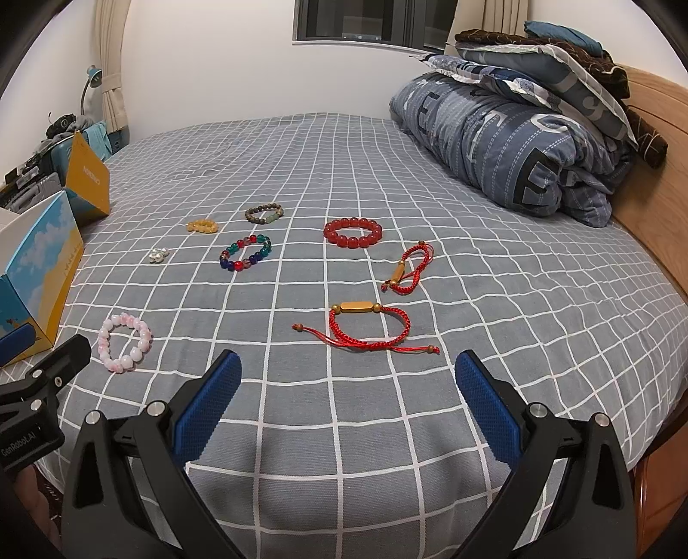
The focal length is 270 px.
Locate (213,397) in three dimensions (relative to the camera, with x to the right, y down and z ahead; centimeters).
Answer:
(-5.0, 4.3, 8.0)

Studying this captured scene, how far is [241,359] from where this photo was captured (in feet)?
0.627

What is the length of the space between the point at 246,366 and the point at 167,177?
698 mm

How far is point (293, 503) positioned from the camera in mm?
107

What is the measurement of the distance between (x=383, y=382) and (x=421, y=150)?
2.823ft

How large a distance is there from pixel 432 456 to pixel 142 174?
1.019m

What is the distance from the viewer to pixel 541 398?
15.8cm

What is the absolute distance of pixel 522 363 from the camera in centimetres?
18.7

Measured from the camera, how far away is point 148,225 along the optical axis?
0.353 metres

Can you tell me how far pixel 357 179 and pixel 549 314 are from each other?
46.4 centimetres

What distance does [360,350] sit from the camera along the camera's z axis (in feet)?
0.680

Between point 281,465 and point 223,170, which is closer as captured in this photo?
point 281,465

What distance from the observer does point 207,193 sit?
1.544ft

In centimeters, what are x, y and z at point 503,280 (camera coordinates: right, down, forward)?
(17.9, 0.1, 27.5)

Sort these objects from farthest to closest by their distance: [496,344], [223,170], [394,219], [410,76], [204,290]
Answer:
[410,76] > [223,170] > [394,219] > [204,290] > [496,344]

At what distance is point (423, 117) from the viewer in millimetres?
708

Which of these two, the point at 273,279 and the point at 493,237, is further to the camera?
the point at 493,237

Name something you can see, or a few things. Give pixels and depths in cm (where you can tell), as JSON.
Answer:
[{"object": "red bead bracelet", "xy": [352, 233]}, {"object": "multicoloured bead bracelet", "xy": [244, 252]}, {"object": "rolled blue quilt", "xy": [507, 141], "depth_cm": 39.9}, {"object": "brown bead bracelet", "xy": [263, 212]}, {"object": "gold bar", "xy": [357, 307], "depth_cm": 23.8}, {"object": "wooden headboard", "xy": [663, 188]}]
